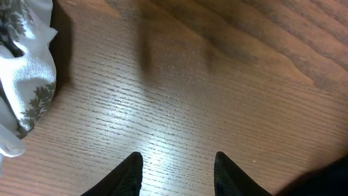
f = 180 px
Input: Determine the displacement, expressed in the gripper frame, that brings the fingertips to the white printed garment at (27, 81).
Output: left by 8.0 cm; up by 3.8 cm; forward by 1.8 cm
